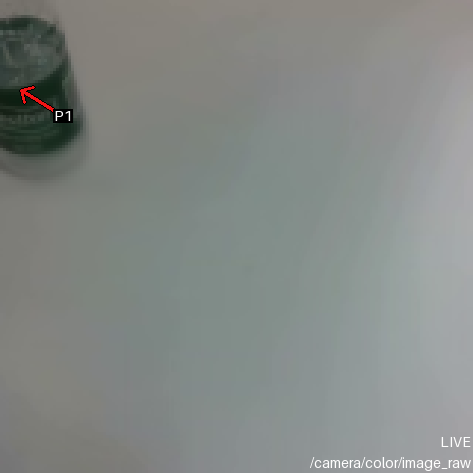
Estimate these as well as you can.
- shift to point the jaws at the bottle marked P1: left: 4.7 inches, then up: 0.3 inches
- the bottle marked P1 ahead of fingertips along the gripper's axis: 11.4 inches
